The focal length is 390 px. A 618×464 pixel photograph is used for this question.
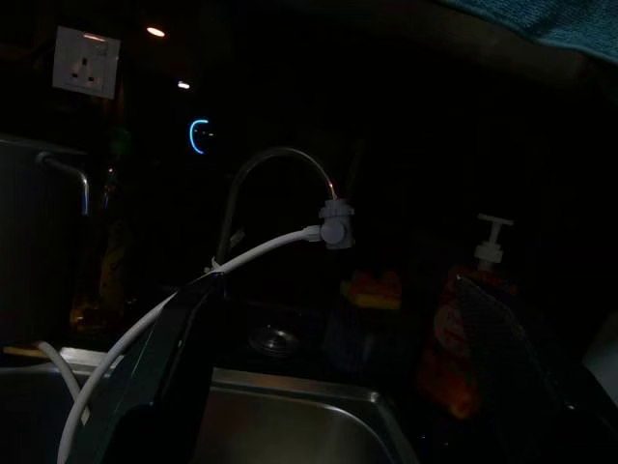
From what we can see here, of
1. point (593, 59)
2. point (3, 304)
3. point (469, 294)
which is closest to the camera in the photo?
point (469, 294)

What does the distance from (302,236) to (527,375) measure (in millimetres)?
379

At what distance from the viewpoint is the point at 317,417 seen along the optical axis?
523 mm

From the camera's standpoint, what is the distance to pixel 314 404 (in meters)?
0.527

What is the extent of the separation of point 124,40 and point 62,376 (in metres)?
0.447

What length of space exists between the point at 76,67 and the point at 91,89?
0.107 feet

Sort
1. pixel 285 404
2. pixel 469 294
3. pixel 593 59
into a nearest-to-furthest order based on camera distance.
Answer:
pixel 469 294, pixel 593 59, pixel 285 404

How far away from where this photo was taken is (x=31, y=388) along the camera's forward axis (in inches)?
18.24

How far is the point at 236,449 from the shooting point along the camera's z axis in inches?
20.20

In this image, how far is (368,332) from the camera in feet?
1.857

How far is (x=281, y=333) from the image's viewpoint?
0.603 metres

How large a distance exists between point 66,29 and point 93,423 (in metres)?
0.621

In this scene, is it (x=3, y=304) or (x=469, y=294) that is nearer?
(x=469, y=294)

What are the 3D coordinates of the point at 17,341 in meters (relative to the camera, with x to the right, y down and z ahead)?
(-0.343, 0.139, 0.458)

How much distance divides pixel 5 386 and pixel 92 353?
0.090 metres

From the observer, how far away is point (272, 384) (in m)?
0.532

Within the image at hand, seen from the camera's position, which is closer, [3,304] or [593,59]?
[593,59]

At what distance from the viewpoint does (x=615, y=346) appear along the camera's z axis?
0.493m

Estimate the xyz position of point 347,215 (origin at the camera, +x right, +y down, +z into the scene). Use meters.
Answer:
(0.045, -0.011, 0.465)

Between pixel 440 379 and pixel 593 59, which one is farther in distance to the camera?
pixel 440 379

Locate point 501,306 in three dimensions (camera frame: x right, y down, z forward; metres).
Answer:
(0.043, 0.018, 0.087)

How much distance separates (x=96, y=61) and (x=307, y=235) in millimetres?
385

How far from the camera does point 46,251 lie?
1.481ft
